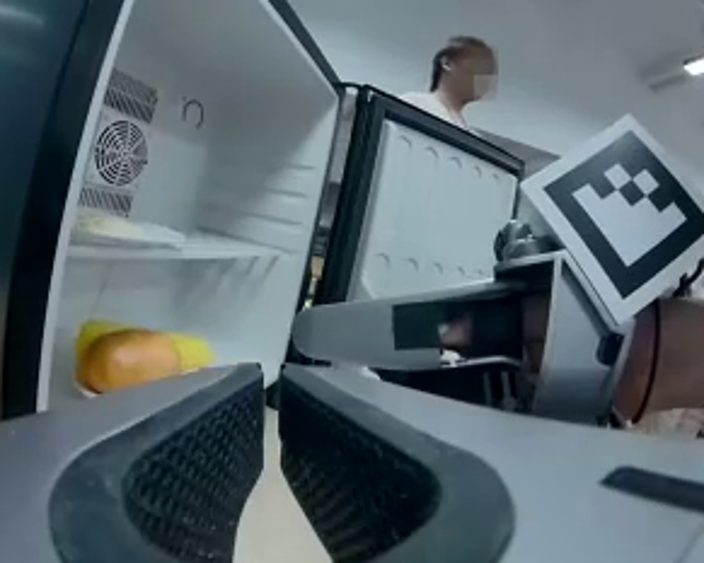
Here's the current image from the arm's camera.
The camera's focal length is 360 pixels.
[request] How far is point (426, 252) from me, looking through this camera?
[reply] 0.598 meters
[request] Could you estimate how much farther point (414, 194) is from the camera than point (296, 20)?
[reply] 0.259 meters
[request] I'm wondering how far point (414, 194) is from point (197, 225).
[reply] 0.343 meters
[request] From the camera, how far is point (368, 315)?
[reply] 0.174 meters
[request] Measure how much further back point (197, 225) is relative to point (6, 8).
[reply] 0.400 meters
[request] What's the distance to point (327, 298) from the camera position?
[reply] 0.510 meters
[request] distance from point (327, 298) to point (6, 8)?
[reply] 0.475 meters
